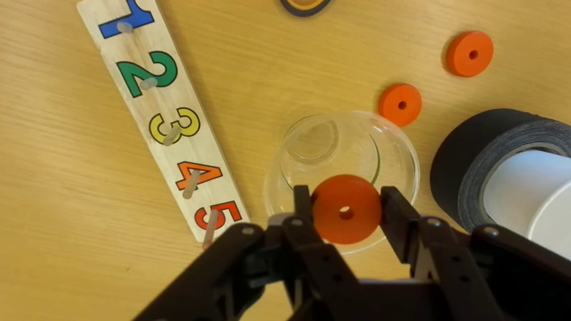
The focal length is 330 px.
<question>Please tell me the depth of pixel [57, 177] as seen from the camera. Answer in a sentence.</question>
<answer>I'd say 28.4 centimeters.</answer>
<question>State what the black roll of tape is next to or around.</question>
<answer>The black roll of tape is around a white cylindrical object.</answer>
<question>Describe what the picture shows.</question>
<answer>A black gripper holds an orange disc with a hole over a clear plastic cup on a wooden table, with a numbered peg board, two more orange discs and a black roll of tape nearby.</answer>
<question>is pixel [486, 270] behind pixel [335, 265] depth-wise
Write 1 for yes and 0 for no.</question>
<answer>1</answer>
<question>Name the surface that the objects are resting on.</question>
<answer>A light wooden table</answer>
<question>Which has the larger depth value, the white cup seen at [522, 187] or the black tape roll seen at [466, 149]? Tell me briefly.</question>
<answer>The black tape roll, I'd say.</answer>
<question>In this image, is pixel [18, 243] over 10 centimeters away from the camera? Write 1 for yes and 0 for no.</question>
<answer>1</answer>
